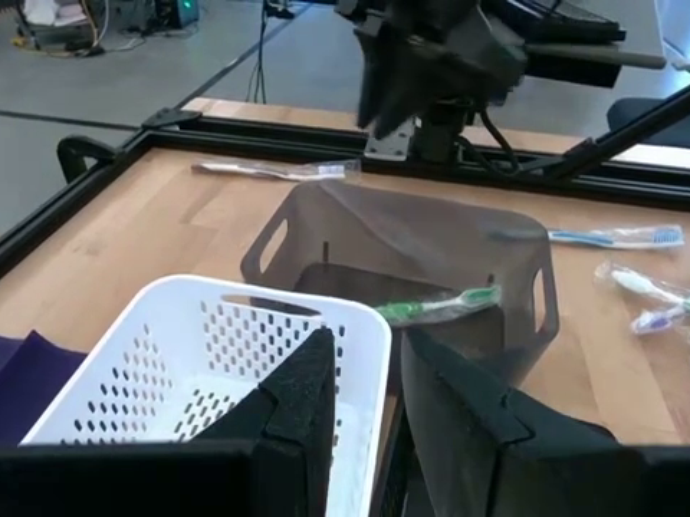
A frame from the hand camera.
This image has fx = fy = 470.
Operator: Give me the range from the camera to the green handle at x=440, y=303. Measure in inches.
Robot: 14.8 in
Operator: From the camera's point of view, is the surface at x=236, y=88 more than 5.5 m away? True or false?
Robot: false
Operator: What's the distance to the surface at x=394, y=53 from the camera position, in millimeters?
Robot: 382 mm
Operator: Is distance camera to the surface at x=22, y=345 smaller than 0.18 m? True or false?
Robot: false
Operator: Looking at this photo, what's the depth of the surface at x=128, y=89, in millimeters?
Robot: 3076 mm
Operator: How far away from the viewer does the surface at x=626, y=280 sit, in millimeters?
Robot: 410 mm
